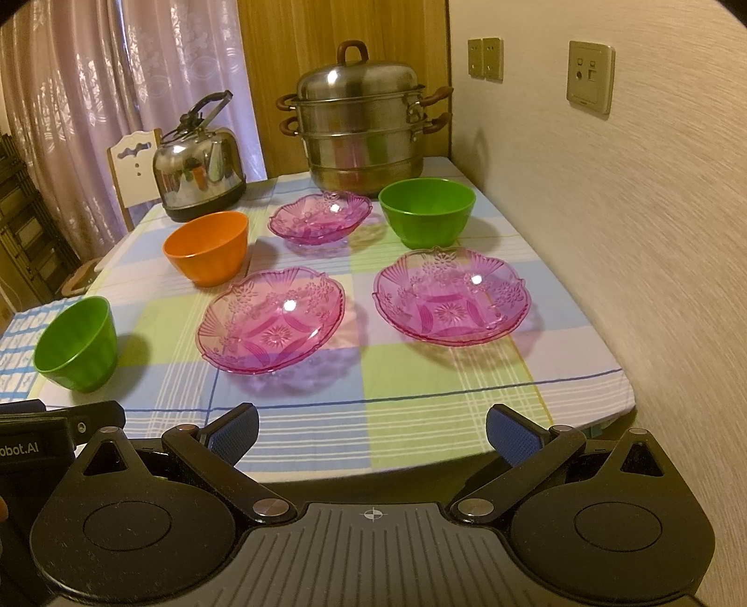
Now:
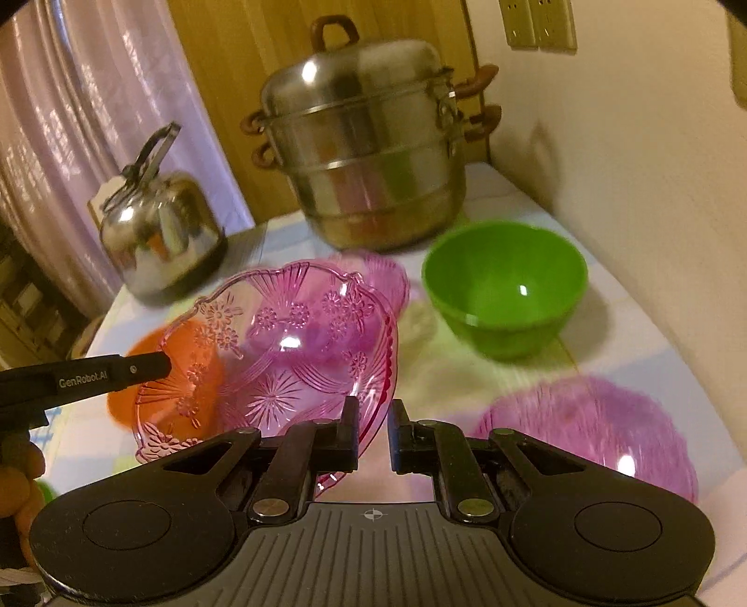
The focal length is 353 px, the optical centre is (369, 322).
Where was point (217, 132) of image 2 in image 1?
[254, 104]
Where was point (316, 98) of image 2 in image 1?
[333, 93]
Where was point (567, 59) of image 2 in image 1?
[497, 86]
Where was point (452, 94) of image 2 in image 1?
[417, 102]
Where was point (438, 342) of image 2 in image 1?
[384, 241]
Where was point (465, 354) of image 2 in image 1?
[399, 247]
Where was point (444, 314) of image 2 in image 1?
[390, 212]
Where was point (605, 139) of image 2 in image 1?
[511, 136]
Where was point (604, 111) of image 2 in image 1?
[512, 119]
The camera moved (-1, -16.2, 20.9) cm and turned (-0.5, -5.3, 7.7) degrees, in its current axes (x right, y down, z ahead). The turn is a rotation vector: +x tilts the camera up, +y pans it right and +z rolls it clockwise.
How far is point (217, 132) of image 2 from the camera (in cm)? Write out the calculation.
Same point in image 1: (254, 104)
Lens distortion: too large to triangulate
Estimated depth: about 53.9 cm
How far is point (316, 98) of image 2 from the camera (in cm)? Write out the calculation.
Same point in image 1: (333, 93)
Lens distortion: too large to triangulate
Estimated depth: about 33.6 cm
